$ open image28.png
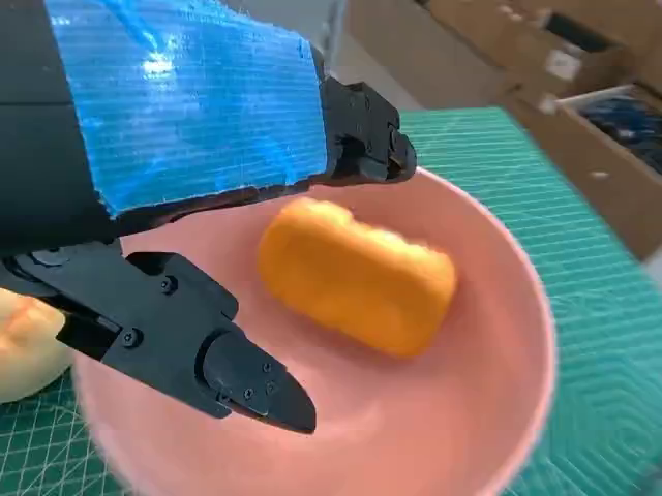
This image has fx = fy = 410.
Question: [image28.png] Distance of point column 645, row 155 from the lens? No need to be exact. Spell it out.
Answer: one thousand one hundred eighty millimetres

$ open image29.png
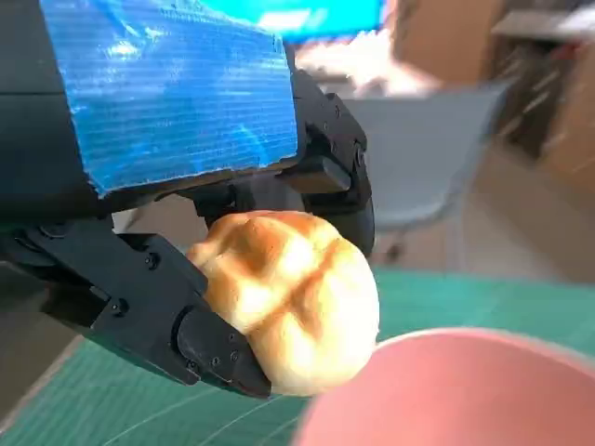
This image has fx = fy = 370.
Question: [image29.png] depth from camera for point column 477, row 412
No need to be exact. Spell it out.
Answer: two hundred twenty-eight millimetres

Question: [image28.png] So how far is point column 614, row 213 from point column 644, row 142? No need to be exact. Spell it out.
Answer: two hundred thirty-five millimetres

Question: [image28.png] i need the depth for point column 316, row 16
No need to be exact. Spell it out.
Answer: eight hundred twenty-nine millimetres

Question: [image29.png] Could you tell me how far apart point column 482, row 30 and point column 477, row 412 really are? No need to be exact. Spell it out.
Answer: three thousand three millimetres

